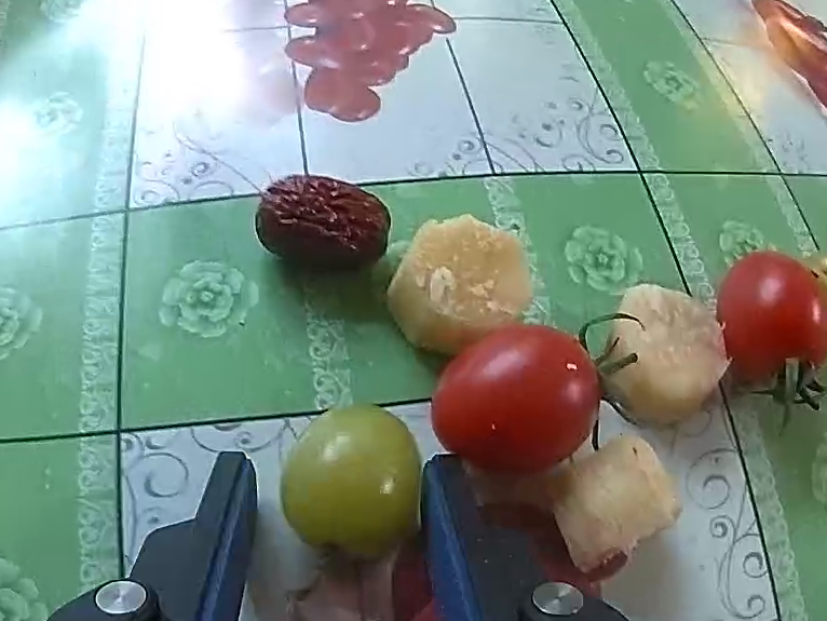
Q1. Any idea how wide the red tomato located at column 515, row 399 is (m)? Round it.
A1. approximately 0.03 m

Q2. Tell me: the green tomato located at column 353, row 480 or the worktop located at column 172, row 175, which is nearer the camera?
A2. the green tomato

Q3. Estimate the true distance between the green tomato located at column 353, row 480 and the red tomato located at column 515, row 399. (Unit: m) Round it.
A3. approximately 0.03 m

